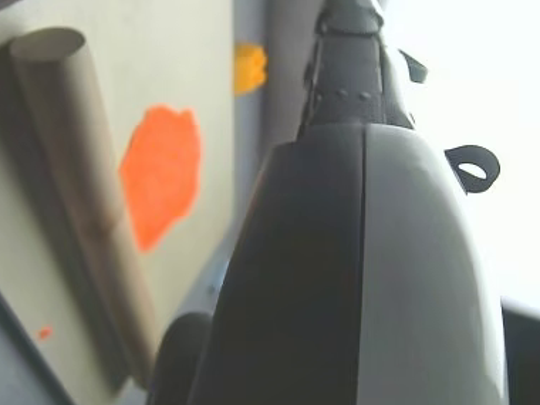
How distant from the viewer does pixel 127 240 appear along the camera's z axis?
232 millimetres

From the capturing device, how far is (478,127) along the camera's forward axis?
43.1 cm

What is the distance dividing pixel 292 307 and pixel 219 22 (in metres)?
0.285

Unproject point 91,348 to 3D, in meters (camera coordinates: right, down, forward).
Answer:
(-0.108, 0.088, 0.288)

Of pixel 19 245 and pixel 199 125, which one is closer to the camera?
pixel 19 245

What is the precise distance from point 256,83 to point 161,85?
0.130 metres

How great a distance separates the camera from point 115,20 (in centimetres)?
21.0

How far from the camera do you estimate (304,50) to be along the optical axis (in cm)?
42.2

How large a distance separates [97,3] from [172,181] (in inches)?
5.63

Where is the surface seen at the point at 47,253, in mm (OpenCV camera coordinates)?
(-104, 24, 220)

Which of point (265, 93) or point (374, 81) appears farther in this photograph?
point (265, 93)

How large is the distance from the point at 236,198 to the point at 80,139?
30.9 cm

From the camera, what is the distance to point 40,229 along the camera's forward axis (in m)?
0.210

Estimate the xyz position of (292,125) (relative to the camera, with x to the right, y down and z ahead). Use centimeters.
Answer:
(2.4, -8.2, 48.9)

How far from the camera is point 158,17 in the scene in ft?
0.789

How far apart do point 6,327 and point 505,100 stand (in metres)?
0.412

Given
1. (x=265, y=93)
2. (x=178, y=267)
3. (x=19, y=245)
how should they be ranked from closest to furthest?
(x=19, y=245)
(x=178, y=267)
(x=265, y=93)

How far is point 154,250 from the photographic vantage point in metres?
0.326

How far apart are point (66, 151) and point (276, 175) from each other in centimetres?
13.8

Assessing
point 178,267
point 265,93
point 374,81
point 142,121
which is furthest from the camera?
point 265,93

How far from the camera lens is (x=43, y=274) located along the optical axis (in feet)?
0.731

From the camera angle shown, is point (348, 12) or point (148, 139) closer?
point (348, 12)

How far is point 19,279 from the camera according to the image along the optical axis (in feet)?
0.680
